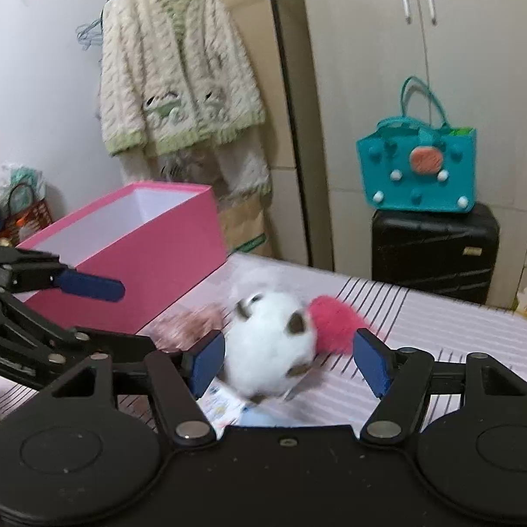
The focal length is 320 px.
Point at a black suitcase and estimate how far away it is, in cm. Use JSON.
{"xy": [439, 253], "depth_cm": 76.0}
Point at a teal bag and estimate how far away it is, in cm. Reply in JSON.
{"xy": [417, 165], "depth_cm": 70.2}
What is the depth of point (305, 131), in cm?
118.1
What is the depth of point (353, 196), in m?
1.049
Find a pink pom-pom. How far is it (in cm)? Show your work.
Position in the image: (335, 320)
Endpoints: (336, 352), (338, 300)
Span in pixels = sqrt((338 - 336)^2 + (352 - 300)^2) = 52 px
Physical span ≈ 4.7 cm
Depth = focal length * physical span / span in pixels = 320 * 4.7 / 52 = 28.9 cm
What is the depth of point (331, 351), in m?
0.280
